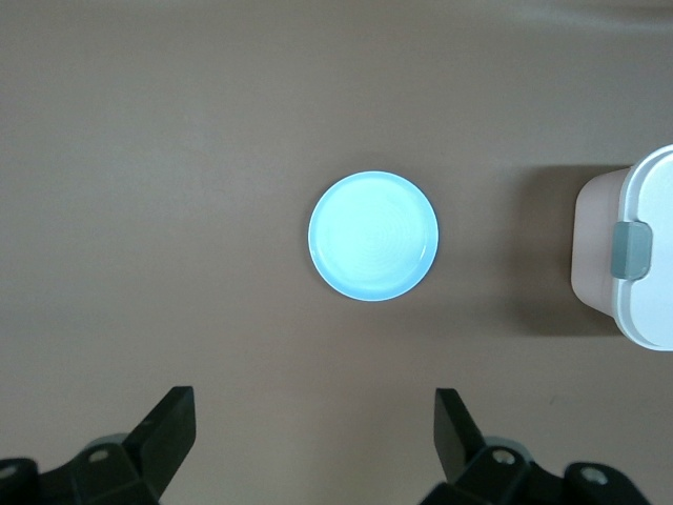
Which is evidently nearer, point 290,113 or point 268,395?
point 290,113

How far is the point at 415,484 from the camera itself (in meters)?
0.647

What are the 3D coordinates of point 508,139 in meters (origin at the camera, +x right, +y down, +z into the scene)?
(0.245, -0.171, 0.589)

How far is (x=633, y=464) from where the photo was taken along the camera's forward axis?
0.652 metres

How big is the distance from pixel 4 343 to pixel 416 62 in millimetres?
732

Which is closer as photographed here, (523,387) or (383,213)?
(383,213)

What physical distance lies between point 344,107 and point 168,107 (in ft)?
0.813

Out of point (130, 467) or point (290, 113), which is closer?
point (130, 467)

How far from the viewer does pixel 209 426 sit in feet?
2.058

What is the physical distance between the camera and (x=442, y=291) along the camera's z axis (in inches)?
24.10

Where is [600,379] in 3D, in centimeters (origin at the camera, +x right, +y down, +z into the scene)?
(41.0, 19.2, 63.4)

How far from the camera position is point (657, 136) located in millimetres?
594

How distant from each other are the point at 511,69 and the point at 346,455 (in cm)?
62.7

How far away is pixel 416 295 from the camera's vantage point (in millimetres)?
612

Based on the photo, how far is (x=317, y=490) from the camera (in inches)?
25.34

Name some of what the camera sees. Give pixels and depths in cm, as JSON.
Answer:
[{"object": "blue plate", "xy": [373, 235], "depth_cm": 59.6}, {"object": "white box", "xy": [641, 263], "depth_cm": 45.4}]

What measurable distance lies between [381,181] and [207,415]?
440 millimetres

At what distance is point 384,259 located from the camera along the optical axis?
0.599 m
